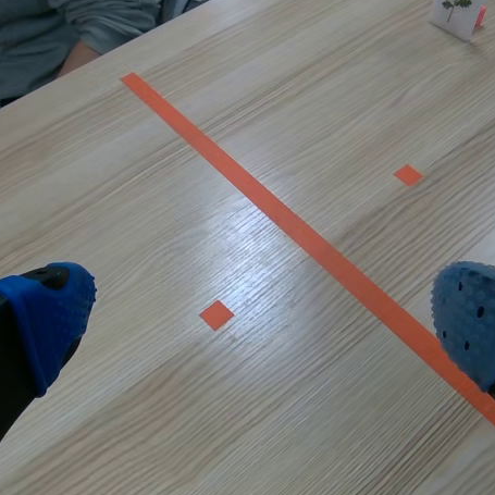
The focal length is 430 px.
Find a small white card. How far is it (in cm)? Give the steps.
Location: (455, 12)
Opposite edges: (430, 18), (483, 18)
Apparent size = 483 - 430 = 53 px
Physical size ~ 5.8 cm
Depth = focal length * physical size / apparent size = 430 * 5.8 / 53 = 47.1 cm
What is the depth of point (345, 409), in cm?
29.0
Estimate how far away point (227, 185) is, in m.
0.407
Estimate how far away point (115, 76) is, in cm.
52.1
